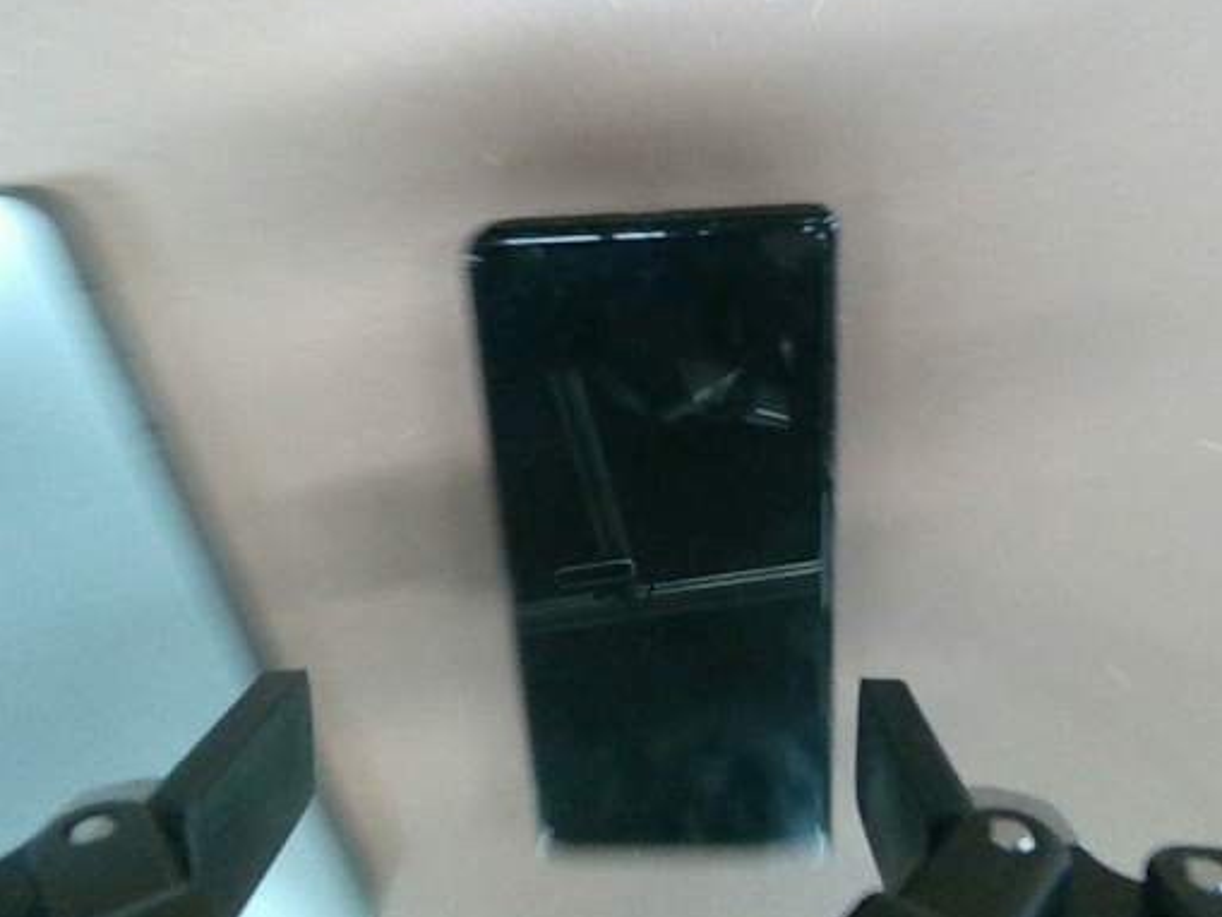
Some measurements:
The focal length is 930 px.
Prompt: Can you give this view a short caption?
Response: Glossy black slab between gripper fingers

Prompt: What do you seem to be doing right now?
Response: I seem to be lining up my open gripper to pick up a flat black object.

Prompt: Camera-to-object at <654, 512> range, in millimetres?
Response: 185 millimetres

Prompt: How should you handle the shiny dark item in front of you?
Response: Grip it gently by its long sides

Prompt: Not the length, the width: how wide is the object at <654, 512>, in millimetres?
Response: 67 millimetres

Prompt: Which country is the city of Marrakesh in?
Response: Marrakesh is in Morocco.

